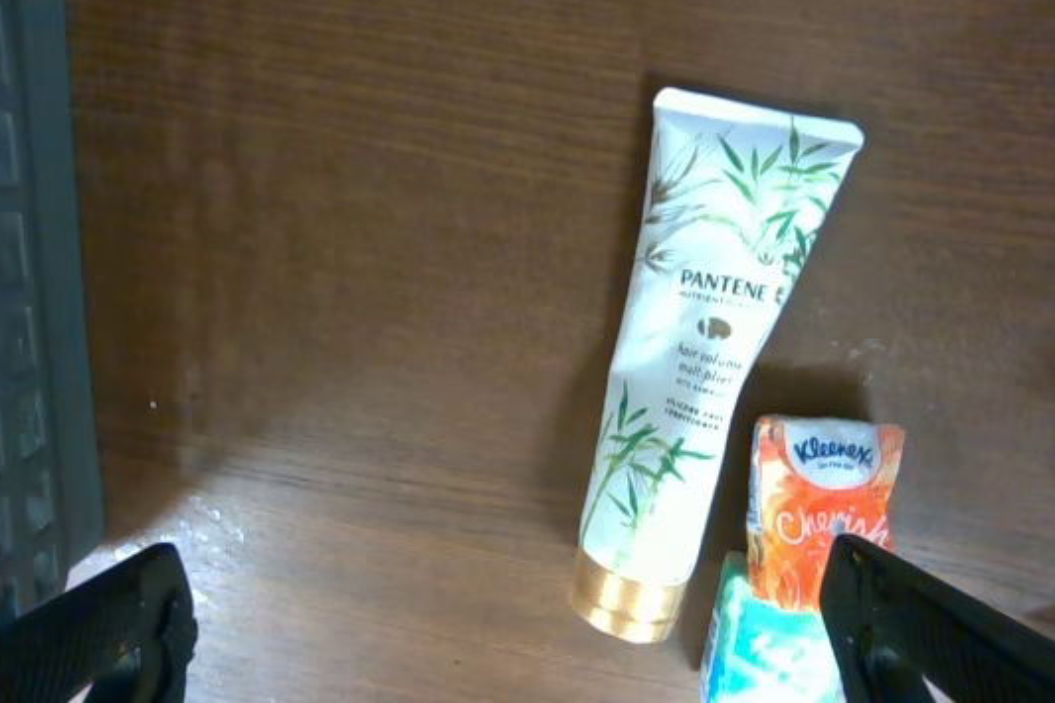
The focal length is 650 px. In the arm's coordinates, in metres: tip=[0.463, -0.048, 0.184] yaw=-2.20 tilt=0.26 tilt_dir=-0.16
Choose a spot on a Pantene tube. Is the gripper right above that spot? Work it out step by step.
Pantene tube: pixel (749, 161)
Where the gripper would land: (561, 330)
Gap right in the image ≈ 0.067 m
Gap up in the image ≈ 0.069 m
Image right, in the arm's axes = (cos(yaw), sin(yaw)) = (cos(-2.20), sin(-2.20)) = (-0.589, -0.808)
Image up, in the arm's axes = (-sin(yaw), cos(yaw)) = (0.808, -0.589)
Move = gap right × image right + gap up × image up = 0.067 × (-0.589, -0.808) + 0.069 × (0.808, -0.589) = (0.016, -0.095) m
Target = tip + move = (0.463, -0.048) + (0.016, -0.095) = (0.479, -0.143) m
Length of the move = √(0.016² + (-0.095)²) = 0.096 m
Lined up (within 0.02 m)? 0.096 ≥ 0.02, so no
